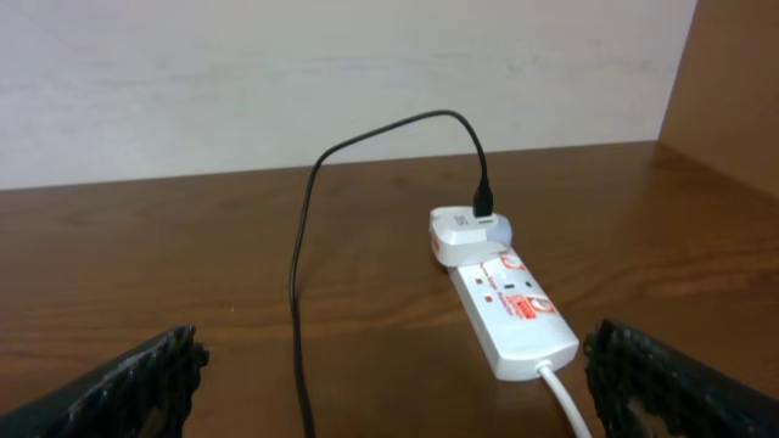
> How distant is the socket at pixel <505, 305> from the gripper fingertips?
About 23.3 cm straight-line.
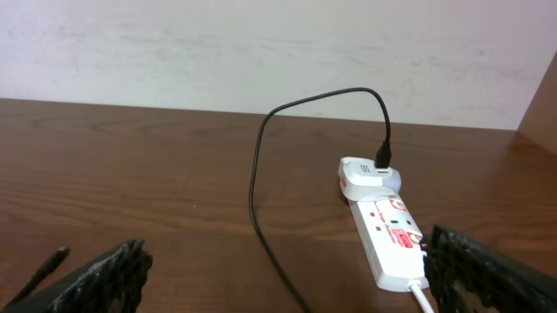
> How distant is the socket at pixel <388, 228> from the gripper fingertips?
About 24.5 cm straight-line.
